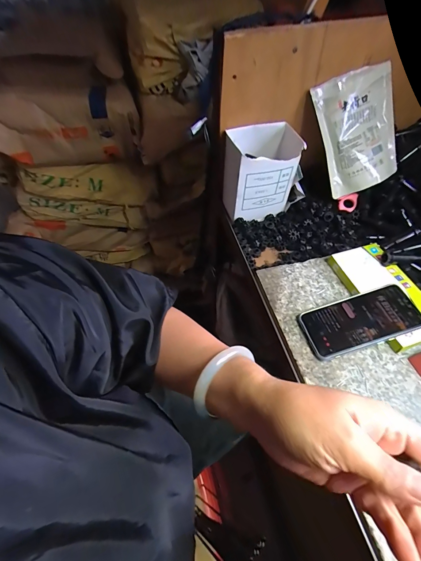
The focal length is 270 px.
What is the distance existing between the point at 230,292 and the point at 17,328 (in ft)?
2.371

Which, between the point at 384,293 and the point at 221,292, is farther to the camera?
the point at 221,292

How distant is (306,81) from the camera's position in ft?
1.536

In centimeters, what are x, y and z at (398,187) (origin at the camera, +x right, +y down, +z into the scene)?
(36.7, -18.3, 53.8)

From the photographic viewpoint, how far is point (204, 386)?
22.8 centimetres

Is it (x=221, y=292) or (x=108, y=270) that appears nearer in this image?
(x=108, y=270)

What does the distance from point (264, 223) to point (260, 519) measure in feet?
2.657

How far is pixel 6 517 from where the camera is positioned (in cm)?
14.9

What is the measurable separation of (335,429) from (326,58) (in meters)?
0.545

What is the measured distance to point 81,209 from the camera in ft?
3.510

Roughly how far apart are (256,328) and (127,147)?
0.701 meters

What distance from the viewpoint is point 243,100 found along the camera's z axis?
0.460m

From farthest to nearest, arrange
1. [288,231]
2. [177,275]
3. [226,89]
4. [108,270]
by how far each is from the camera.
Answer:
[177,275] > [288,231] > [226,89] > [108,270]

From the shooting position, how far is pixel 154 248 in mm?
1318

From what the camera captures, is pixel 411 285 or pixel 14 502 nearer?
pixel 14 502

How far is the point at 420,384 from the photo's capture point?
36.7cm

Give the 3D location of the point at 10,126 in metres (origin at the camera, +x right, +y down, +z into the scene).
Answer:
(-0.562, -0.434, 0.774)

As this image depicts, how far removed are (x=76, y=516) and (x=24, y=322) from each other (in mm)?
134

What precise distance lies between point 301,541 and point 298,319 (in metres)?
0.650

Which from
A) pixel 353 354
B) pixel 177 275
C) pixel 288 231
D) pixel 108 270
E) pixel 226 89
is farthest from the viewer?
pixel 177 275

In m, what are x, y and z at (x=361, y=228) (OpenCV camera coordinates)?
(0.301, -0.104, 0.549)

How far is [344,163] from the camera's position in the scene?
0.530m

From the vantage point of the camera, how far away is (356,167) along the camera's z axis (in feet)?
1.735
